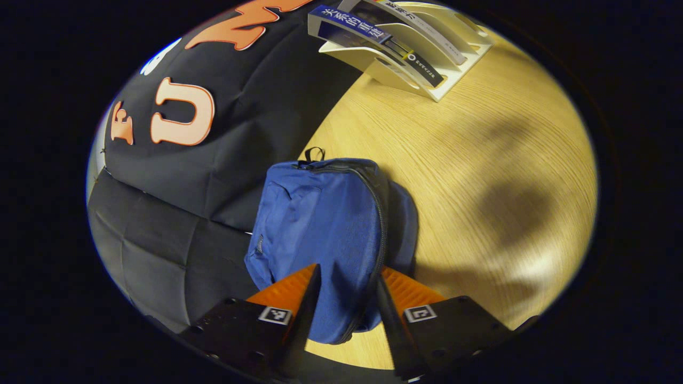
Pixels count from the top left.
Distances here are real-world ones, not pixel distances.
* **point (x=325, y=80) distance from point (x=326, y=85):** 2.2 cm
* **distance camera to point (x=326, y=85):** 47.7 cm
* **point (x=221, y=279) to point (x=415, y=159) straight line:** 80.7 cm
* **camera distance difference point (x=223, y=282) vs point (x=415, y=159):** 27.4 cm
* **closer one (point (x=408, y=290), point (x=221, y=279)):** Point (x=408, y=290)
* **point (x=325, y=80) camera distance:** 45.8 cm
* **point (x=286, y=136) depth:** 61.3 cm
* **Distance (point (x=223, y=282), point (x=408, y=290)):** 74.8 cm
